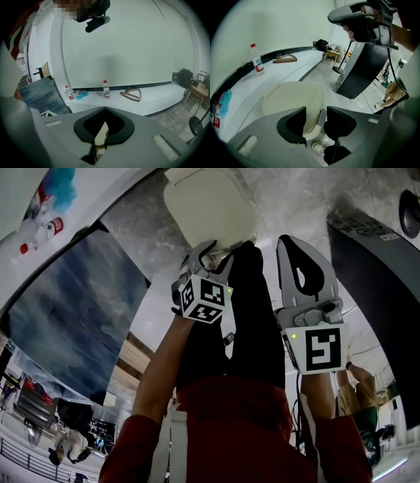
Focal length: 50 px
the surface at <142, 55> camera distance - 43 cm
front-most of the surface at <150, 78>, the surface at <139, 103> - the surface at <139, 103>
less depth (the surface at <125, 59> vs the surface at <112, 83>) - the surface at <125, 59>
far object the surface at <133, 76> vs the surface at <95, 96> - the surface at <95, 96>
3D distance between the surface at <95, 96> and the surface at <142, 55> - 77 cm
